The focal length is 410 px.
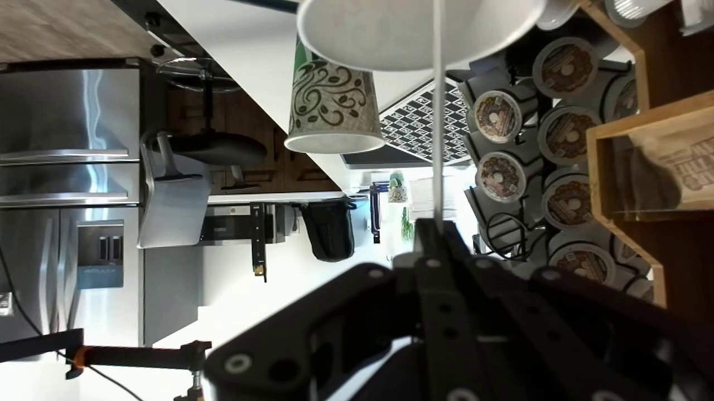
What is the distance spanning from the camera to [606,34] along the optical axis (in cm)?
35.3

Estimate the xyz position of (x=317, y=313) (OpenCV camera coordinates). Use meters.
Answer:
(-0.010, 0.027, 0.101)

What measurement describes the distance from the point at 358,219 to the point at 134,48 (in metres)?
1.972

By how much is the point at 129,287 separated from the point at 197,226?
1.927 feet

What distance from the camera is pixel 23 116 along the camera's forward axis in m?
2.636

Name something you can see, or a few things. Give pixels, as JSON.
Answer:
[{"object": "stick", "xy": [438, 140]}]

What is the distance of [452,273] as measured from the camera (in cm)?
12.3

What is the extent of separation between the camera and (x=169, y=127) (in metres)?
2.928

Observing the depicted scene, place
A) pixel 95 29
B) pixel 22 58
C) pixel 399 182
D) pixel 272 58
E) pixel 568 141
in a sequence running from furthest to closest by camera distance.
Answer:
1. pixel 22 58
2. pixel 95 29
3. pixel 399 182
4. pixel 272 58
5. pixel 568 141

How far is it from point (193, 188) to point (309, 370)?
7.978 feet

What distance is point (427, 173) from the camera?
1.645 m

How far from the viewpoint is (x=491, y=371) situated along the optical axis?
84 mm

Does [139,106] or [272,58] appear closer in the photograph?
[272,58]

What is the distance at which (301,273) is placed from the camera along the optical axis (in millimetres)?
3375

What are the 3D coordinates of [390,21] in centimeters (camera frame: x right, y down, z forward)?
(1.3, -7.8, 17.7)

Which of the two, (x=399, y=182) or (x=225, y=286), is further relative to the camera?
(x=225, y=286)

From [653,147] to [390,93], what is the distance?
1.332ft

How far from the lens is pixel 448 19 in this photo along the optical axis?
0.181 m
